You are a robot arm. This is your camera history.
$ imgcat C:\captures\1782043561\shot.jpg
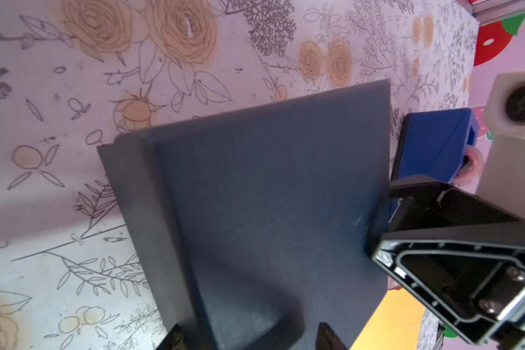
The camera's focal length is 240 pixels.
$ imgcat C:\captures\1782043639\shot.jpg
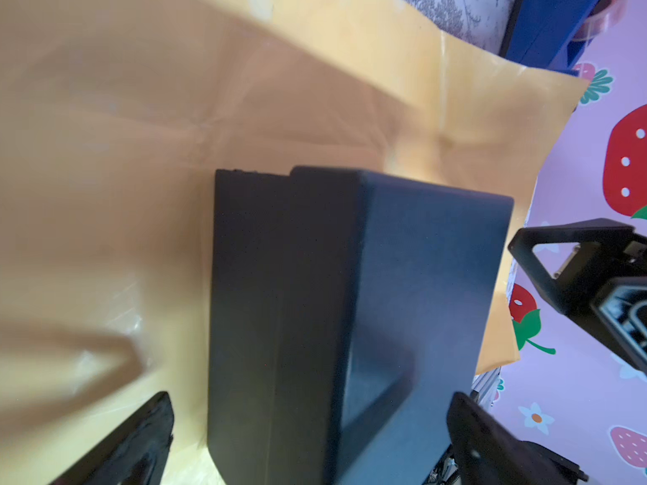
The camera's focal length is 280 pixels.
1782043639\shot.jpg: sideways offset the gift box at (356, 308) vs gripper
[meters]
0.011 metres right.
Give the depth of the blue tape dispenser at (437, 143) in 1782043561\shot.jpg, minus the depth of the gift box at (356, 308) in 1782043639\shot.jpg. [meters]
0.213 metres.
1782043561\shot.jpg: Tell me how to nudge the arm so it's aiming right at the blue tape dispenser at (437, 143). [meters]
0.224 metres right / 0.019 metres up.
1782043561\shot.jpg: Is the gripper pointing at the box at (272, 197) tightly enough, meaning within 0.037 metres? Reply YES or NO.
NO.
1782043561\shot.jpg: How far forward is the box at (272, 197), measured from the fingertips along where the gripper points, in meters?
About 0.012 metres.
